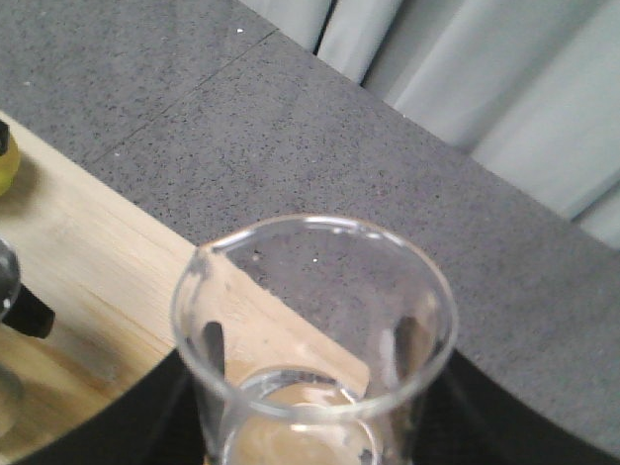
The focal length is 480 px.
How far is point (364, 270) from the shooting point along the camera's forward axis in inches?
4.47

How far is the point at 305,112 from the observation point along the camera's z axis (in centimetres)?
51.5

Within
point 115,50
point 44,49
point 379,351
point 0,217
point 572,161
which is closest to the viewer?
point 379,351

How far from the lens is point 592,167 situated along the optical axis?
50.7 cm

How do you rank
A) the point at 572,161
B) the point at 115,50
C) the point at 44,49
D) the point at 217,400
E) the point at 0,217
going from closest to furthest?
the point at 217,400
the point at 0,217
the point at 44,49
the point at 115,50
the point at 572,161

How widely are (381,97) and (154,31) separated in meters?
0.26

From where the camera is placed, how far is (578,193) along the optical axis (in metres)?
0.53

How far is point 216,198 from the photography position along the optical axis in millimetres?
417

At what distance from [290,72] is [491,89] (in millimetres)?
219

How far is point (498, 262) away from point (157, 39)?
0.42 m

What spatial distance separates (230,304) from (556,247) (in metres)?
0.51

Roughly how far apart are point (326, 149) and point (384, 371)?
1.285 ft

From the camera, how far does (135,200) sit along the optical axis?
389 mm

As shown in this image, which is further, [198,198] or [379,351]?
[198,198]

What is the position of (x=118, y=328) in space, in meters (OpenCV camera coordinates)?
(-0.123, 0.062, 0.314)

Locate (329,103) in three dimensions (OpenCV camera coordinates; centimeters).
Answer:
(2.2, -14.4, 53.7)

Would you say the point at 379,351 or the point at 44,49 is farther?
the point at 44,49

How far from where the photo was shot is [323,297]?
120 mm

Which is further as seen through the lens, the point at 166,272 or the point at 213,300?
the point at 166,272

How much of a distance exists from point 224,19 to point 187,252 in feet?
1.07

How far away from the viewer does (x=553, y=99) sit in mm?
497

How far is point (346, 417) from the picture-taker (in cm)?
8.0

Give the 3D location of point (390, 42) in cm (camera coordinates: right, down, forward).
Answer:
(9.1, -21.6, 54.8)
